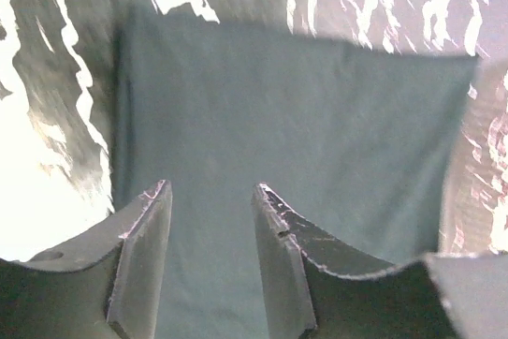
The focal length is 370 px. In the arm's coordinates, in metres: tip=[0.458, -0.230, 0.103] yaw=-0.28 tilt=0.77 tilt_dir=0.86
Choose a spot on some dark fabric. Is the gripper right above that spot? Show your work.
Dark fabric: pixel (229, 107)
Spot straight below the gripper: (159, 151)
Offset right in the image ≈ 0.047 m
Offset up in the image ≈ 0.027 m
Image right, in the arm's axes = (cos(yaw), sin(yaw)) = (cos(-0.28), sin(-0.28)) = (0.961, -0.276)
Image up, in the arm's axes = (-sin(yaw), cos(yaw)) = (0.276, 0.961)
Move = offset right × image right + offset up × image up = 0.047 × (0.961, -0.276) + 0.027 × (0.276, 0.961) = (0.053, 0.013) m
Target = tip + move = (0.458, -0.230) + (0.053, 0.013) = (0.511, -0.217) m
Distance to move = √(0.053² + 0.013²) = 0.055 m
Lined up (within 0.02 m)? 0.055 ≥ 0.02, so no
